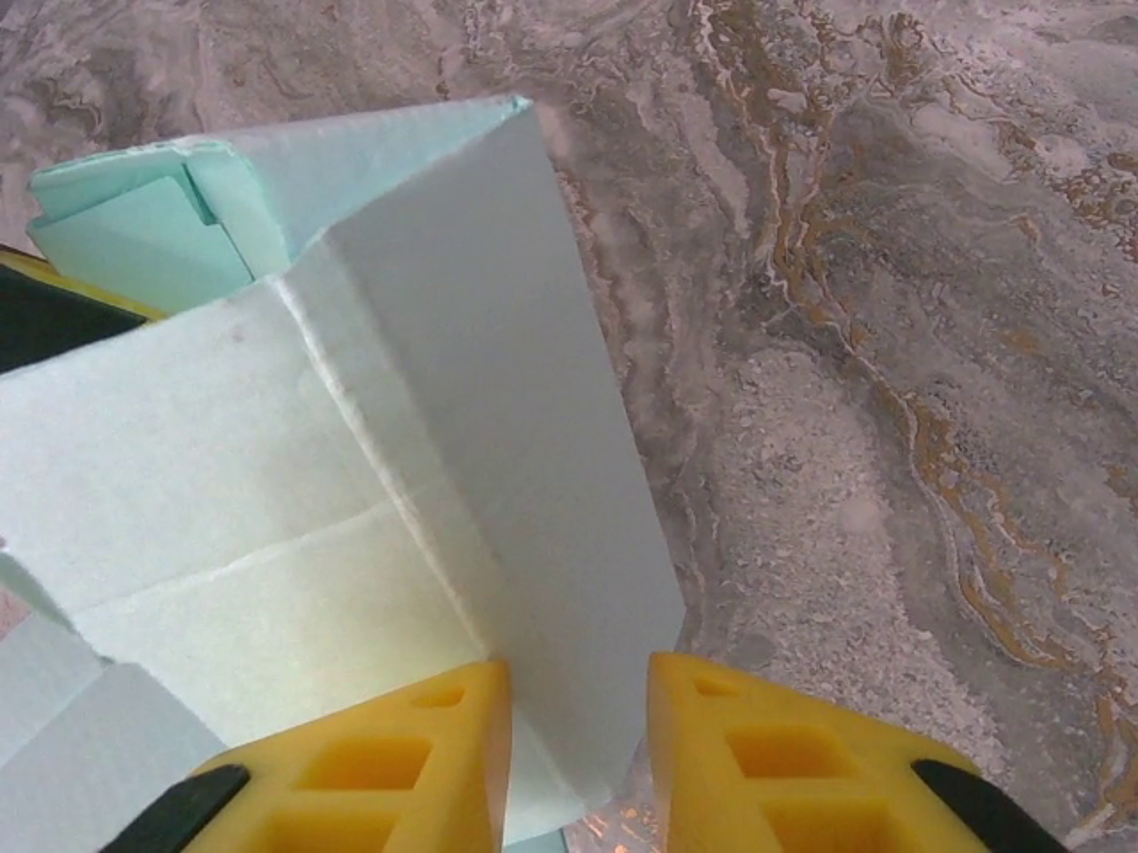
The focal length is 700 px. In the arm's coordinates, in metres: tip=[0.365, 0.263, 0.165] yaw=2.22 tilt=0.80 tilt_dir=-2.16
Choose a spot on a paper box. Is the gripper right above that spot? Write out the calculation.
Paper box: at (345, 480)
Where the gripper would land: (613, 683)
Gap right in the image: about -0.017 m
Gap up in the image: about 0.023 m
Image right, in the arm's axes = (cos(yaw), sin(yaw)) = (cos(2.22), sin(2.22)) = (-0.605, 0.797)
Image up, in the arm's axes = (-sin(yaw), cos(yaw)) = (-0.797, -0.605)
Move = gap right * image right + gap up * image up = -0.017 * (-0.605, 0.797) + 0.023 * (-0.797, -0.605) = (-0.008, -0.027) m
Target = tip + move = (0.365, 0.263) + (-0.008, -0.027) = (0.357, 0.236) m
Length of the move = sqrt((-0.008)^2 + (-0.027)^2) = 0.028 m
Lined up (within 0.02 m)? 0.028 >= 0.02, so no
